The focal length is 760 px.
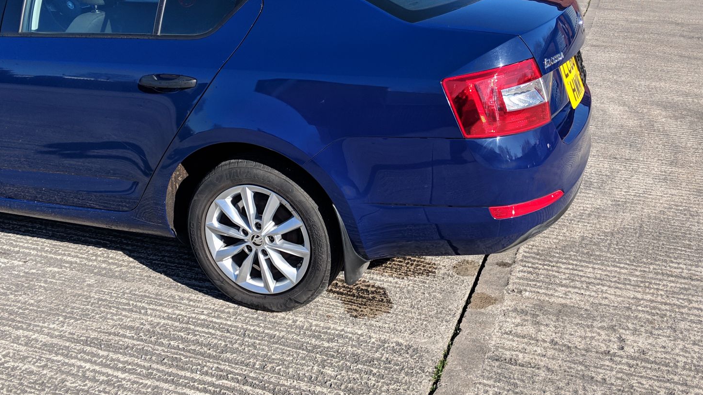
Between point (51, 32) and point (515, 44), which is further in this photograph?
point (51, 32)

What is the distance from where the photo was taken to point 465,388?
2738mm

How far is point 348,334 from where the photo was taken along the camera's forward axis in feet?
10.2

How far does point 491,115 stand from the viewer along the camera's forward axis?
265 cm

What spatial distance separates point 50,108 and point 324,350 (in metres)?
1.57

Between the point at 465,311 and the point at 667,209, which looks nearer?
the point at 465,311

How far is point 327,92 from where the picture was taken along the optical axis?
9.04ft

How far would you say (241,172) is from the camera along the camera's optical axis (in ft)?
9.85

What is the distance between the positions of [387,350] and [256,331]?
564 millimetres

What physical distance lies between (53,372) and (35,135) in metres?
1.07

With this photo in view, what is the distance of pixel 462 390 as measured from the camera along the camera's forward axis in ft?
8.95

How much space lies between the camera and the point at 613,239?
148 inches

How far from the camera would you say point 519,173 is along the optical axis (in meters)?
2.74

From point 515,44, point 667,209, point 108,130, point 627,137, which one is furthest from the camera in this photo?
point 627,137

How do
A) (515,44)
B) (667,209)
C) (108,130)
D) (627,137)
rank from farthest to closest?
(627,137) → (667,209) → (108,130) → (515,44)

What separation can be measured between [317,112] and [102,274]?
4.98 ft

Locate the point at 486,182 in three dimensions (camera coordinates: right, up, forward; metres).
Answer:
(0.48, 0.06, 2.71)

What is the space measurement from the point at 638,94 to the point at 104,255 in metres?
4.30

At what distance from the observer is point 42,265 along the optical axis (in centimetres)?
372

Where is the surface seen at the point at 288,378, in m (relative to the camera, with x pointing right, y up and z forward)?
(-0.23, -0.67, 2.85)

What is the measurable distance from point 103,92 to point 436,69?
141 cm

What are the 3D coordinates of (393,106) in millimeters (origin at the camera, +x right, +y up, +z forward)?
(149, 324, 2684)

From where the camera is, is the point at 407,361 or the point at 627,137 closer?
the point at 407,361
